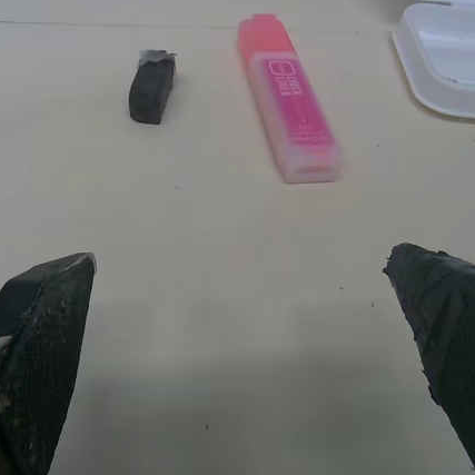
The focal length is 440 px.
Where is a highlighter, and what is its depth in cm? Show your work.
Position in the image: (290, 98)
Opposite edges: (258, 111), (313, 90)
Size in the image = sqrt((313 - 258)^2 + (111 - 90)^2) = 59 px
Physical size: about 2.6 cm
Distance from the camera = focal length * physical size / size in the image = 440 * 2.6 / 59 = 19.4 cm
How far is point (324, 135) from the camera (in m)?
0.178
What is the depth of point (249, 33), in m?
0.227
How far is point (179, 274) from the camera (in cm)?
14.6
